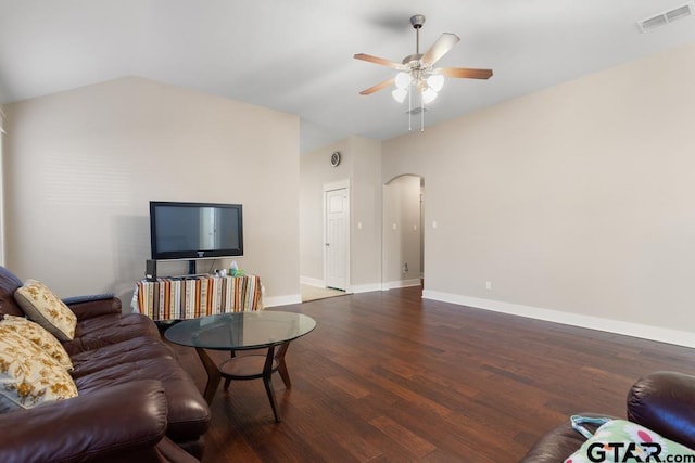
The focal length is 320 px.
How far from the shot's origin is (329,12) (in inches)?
106

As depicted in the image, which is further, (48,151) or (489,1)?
(48,151)

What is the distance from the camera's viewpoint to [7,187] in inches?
133

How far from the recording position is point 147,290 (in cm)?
355

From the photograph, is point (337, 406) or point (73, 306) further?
point (73, 306)

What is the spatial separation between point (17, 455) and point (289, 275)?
4442mm

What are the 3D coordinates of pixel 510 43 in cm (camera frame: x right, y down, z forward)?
(160, -184, 315)

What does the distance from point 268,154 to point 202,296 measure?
2.31 meters

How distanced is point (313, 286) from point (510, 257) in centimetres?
402

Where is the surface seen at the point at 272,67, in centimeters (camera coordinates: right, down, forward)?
(-85, -185, 362)

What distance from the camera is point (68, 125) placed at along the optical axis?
11.8 feet

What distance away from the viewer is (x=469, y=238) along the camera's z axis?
16.8ft

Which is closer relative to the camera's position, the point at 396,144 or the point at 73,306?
the point at 73,306

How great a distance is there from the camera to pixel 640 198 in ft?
11.6

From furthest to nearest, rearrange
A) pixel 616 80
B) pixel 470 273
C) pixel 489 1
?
pixel 470 273, pixel 616 80, pixel 489 1

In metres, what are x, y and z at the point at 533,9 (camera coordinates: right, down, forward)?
(1.53, -1.83, 2.65)

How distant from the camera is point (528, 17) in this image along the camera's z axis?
9.06 ft

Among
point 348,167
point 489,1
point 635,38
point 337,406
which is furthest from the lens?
point 348,167

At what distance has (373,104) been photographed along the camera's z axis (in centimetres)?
470

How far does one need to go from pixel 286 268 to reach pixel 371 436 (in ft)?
11.6

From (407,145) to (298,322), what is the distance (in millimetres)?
4562

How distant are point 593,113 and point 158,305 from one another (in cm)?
558

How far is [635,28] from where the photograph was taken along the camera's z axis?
2965 mm
